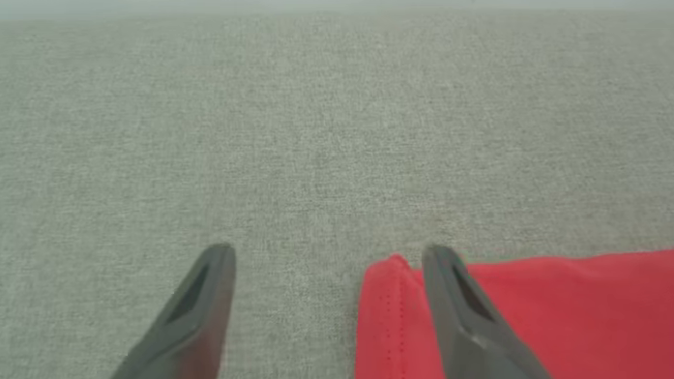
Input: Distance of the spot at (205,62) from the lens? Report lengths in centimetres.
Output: 26.9
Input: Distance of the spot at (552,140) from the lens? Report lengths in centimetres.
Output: 24.2
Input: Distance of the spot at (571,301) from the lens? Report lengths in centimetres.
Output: 18.7
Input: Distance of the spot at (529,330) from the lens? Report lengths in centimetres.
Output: 17.8
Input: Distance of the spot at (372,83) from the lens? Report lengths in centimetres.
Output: 26.2
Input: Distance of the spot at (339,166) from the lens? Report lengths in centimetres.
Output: 22.2
